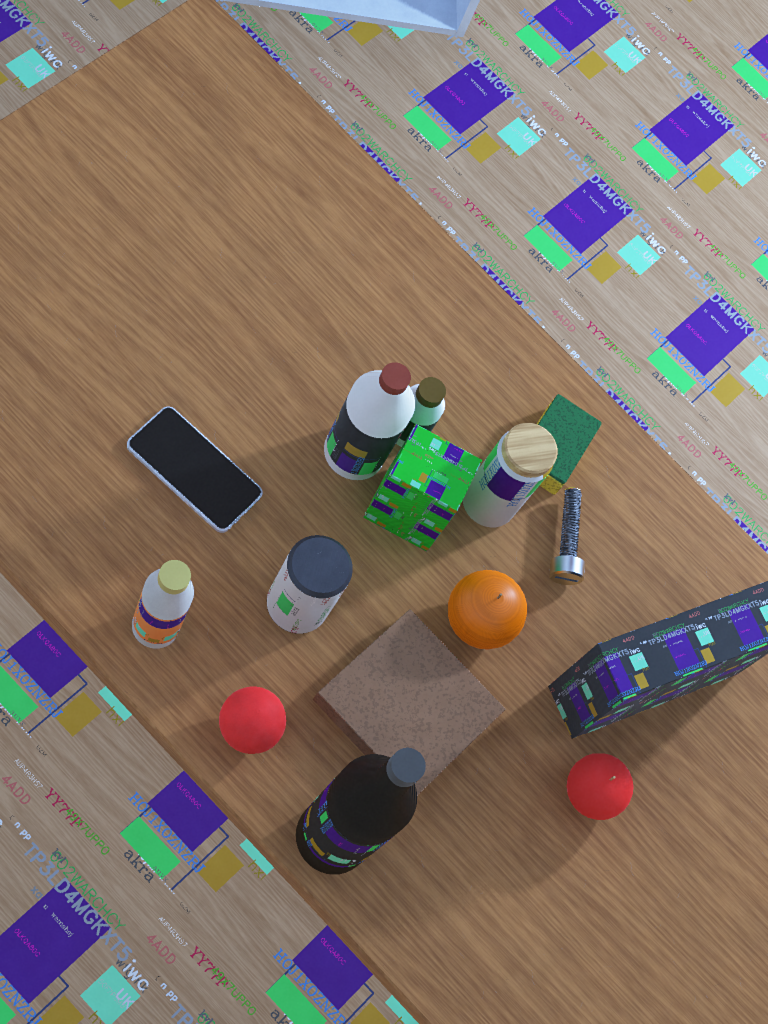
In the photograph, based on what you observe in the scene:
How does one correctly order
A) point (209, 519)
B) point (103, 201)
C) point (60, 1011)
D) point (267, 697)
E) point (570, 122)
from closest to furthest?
point (267, 697)
point (209, 519)
point (103, 201)
point (60, 1011)
point (570, 122)

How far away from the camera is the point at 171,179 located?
1.952 meters

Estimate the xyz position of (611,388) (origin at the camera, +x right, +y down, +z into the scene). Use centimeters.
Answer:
(37.5, -20.4, 282.8)

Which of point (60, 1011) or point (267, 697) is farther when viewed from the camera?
point (60, 1011)

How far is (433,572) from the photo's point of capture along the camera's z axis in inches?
72.73

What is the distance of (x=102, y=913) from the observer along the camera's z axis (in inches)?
91.36

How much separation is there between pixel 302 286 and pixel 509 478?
1.176 ft

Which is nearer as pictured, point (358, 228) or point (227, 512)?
point (227, 512)

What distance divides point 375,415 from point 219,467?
0.636 ft

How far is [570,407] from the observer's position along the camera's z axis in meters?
1.921

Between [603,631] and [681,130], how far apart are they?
4.838 feet

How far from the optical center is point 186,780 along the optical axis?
2415 mm

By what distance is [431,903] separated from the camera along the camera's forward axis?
1.712m

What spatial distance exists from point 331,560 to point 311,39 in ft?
4.993

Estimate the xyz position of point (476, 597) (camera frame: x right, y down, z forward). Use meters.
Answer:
(0.095, 0.088, 1.769)

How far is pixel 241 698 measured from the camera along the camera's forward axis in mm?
1682

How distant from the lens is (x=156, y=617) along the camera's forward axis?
1657mm
